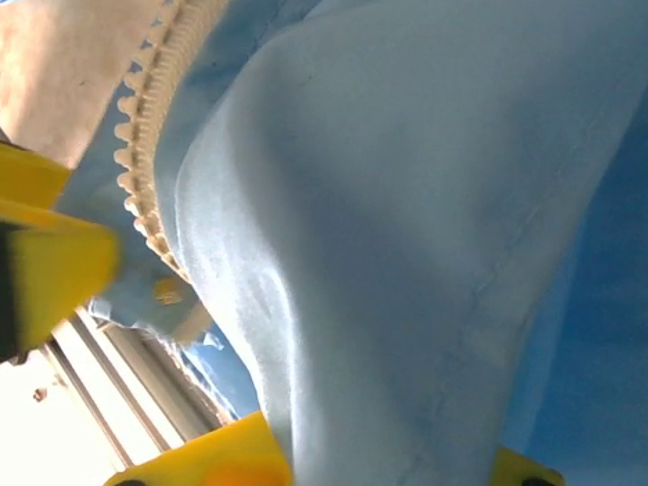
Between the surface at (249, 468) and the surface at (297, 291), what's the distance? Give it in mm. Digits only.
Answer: 23
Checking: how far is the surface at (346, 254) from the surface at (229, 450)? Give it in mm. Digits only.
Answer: 30
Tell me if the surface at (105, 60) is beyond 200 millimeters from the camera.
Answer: yes
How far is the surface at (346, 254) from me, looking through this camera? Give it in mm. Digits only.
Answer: 72
